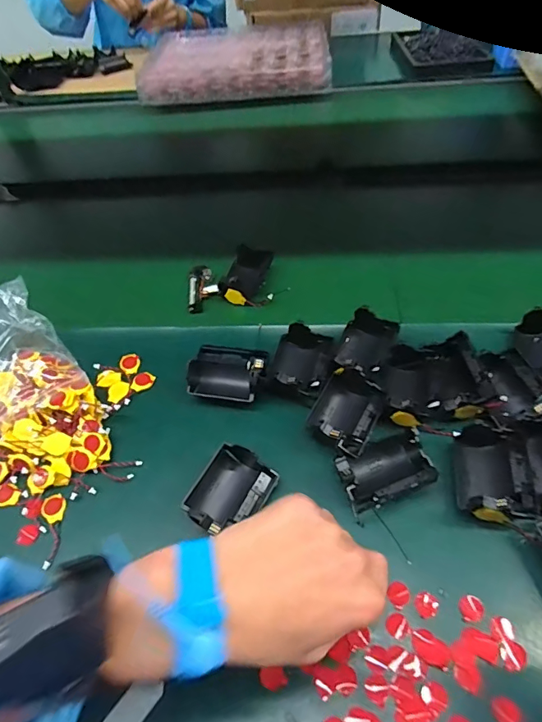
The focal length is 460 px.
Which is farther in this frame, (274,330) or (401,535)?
(274,330)

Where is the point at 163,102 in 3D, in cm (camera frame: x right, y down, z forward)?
(-20.2, -48.4, 85.7)

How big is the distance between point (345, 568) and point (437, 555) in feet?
0.466

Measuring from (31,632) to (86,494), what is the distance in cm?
22.5

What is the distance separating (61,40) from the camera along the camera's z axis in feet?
4.029

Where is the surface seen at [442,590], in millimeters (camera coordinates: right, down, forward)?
(125, 167, 333)

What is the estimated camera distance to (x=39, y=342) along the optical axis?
481 mm

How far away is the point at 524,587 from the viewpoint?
33.3cm

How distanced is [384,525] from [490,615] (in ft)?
0.296

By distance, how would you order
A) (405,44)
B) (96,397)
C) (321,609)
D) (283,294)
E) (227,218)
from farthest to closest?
(405,44) → (227,218) → (283,294) → (96,397) → (321,609)

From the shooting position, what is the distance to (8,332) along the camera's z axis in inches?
16.98

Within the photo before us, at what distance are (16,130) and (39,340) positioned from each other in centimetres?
70.6

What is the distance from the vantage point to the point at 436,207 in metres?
0.780

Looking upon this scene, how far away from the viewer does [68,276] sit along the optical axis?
603mm

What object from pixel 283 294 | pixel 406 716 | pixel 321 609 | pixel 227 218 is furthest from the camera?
pixel 227 218

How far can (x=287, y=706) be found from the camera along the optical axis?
0.991ft

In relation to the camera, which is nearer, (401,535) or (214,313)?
(401,535)

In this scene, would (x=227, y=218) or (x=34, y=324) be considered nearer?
(x=34, y=324)

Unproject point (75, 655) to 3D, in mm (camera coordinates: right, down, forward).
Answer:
(-82, 124, 193)

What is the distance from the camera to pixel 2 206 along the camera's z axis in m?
0.697

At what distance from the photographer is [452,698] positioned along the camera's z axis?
29.7cm

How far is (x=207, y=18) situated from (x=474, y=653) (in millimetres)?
1416

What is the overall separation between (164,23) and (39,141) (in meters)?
0.392
